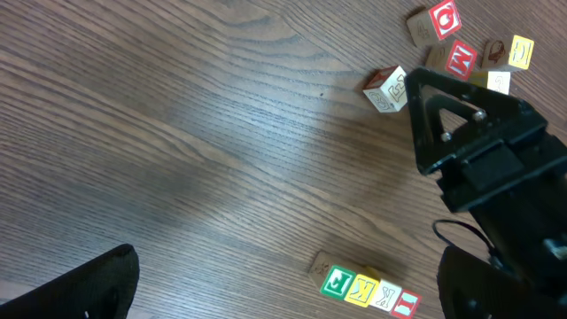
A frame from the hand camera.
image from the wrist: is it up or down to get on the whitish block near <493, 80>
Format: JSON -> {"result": "up"}
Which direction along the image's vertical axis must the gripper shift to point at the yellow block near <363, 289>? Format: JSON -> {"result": "down"}
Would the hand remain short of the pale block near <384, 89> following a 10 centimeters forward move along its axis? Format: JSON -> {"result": true}
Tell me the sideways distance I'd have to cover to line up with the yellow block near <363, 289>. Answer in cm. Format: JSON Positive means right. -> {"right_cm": 7.8}
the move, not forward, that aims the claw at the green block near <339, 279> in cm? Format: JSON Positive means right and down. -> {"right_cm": 5.2, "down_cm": 14.8}
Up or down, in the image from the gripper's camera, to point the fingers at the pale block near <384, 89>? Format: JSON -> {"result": "up"}
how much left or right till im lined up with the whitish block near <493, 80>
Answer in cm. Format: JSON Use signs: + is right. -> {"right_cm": 21.3}
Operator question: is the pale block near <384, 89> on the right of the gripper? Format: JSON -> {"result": true}
